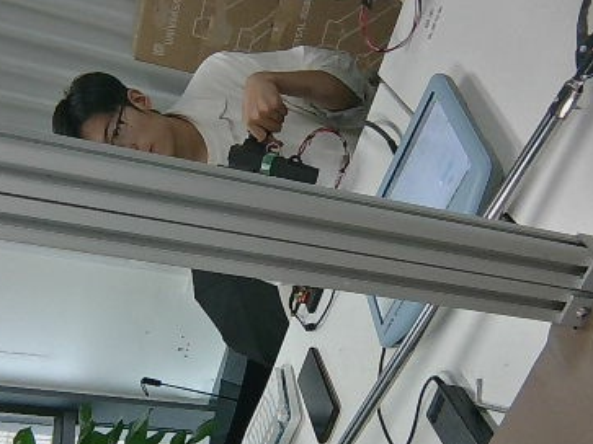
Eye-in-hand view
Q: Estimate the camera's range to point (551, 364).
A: 59.4 centimeters
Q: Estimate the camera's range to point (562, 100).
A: 72.4 centimeters
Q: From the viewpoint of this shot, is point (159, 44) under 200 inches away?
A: yes
